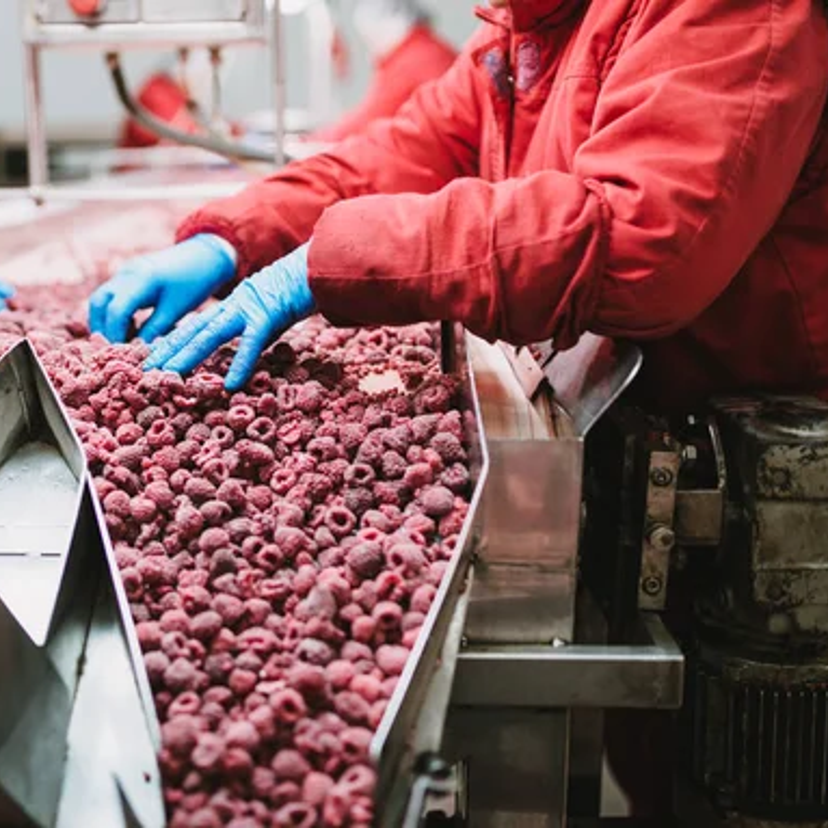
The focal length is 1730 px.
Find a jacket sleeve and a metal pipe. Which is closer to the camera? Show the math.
Jacket sleeve: pixel (353, 171), depth ≈ 197.6 cm
Metal pipe: pixel (87, 193), depth ≈ 237.2 cm
Depths: 197.6 < 237.2
Closer to the camera: jacket sleeve
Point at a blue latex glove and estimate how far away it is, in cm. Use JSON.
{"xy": [243, 321], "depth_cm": 161.5}
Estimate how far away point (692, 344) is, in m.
1.65
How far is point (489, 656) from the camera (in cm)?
143.2
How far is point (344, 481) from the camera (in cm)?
148.5
